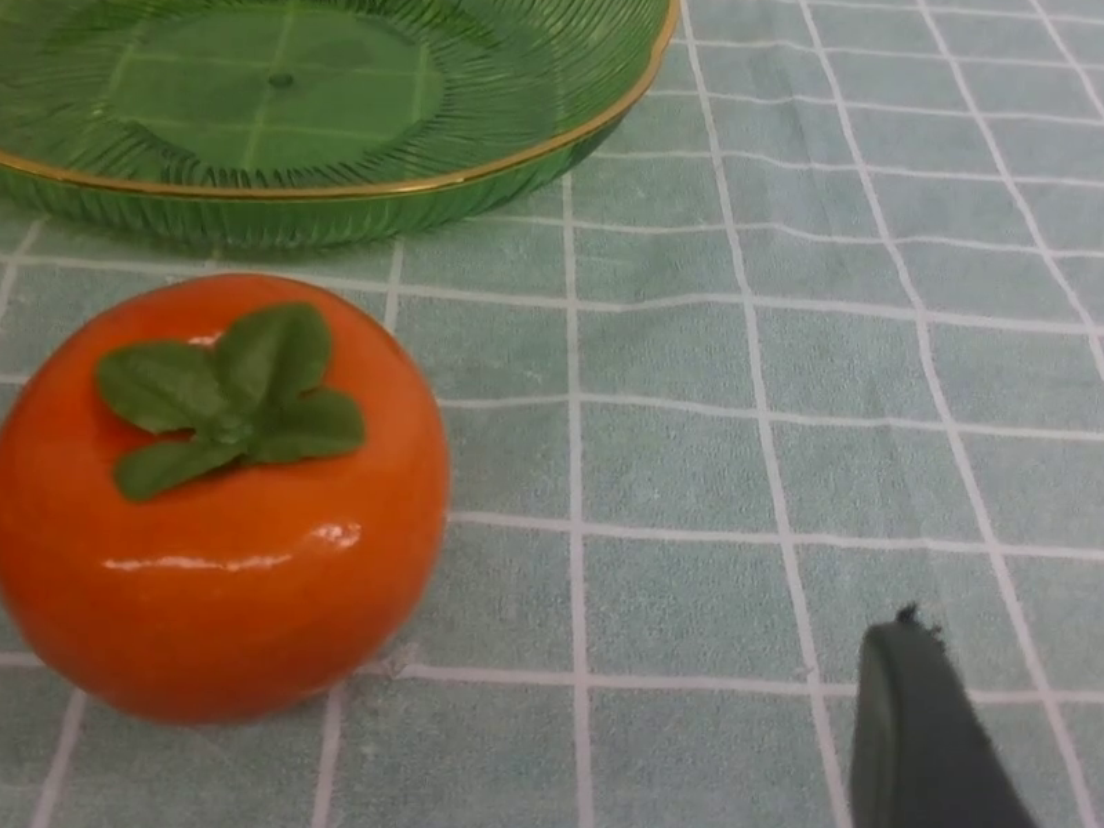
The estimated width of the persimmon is 8.4 cm.
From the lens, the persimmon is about 20.3 cm away.
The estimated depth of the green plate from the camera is 40.0 cm.
